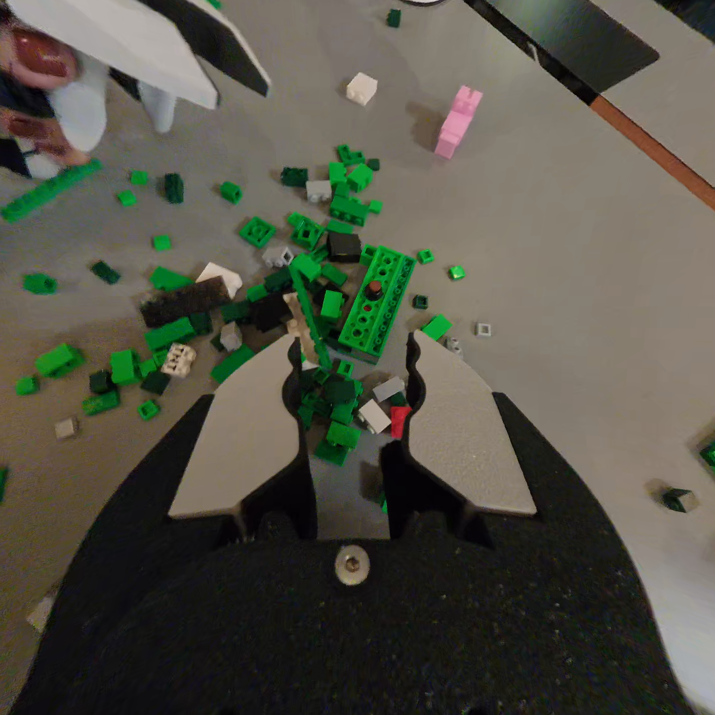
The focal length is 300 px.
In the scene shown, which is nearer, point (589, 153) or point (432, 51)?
point (589, 153)

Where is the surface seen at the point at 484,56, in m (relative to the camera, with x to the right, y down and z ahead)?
(0.110, -0.261, 0.260)

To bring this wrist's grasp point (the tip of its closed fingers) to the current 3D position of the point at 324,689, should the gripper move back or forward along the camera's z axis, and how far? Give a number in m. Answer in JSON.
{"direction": "back", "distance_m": 0.106}

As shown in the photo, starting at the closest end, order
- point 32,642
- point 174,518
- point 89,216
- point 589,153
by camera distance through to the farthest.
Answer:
point 174,518, point 32,642, point 89,216, point 589,153

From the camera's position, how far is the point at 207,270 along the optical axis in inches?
6.90

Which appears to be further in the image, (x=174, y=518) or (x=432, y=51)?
(x=432, y=51)

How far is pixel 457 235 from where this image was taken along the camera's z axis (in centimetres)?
20.4

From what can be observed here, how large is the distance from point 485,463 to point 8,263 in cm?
26.9

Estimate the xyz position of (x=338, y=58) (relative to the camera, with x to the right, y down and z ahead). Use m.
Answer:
(-0.015, -0.245, 0.246)

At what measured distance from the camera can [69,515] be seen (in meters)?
0.142

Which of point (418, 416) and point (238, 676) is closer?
point (238, 676)

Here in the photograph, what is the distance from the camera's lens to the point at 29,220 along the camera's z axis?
0.605 ft

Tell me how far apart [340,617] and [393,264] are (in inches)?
6.40

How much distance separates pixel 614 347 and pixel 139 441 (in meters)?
0.279

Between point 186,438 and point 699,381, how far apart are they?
27.5 centimetres

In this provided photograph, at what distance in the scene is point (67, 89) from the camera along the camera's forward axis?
0.373 ft

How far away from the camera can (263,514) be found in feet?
0.217

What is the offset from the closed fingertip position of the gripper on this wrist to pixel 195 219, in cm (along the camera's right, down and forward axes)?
(-10.3, -8.0, 4.9)

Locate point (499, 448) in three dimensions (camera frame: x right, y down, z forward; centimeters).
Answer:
(3.5, 2.3, 7.4)

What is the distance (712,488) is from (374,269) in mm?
224

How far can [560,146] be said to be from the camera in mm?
235

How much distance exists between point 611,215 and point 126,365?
1.080ft

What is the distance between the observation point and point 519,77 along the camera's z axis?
0.255 m

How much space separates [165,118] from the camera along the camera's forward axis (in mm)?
159

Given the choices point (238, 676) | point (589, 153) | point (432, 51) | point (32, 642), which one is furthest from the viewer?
point (432, 51)

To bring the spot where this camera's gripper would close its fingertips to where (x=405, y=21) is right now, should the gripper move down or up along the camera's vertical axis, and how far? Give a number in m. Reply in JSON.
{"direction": "up", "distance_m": 0.289}

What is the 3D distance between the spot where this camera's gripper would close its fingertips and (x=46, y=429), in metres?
0.163
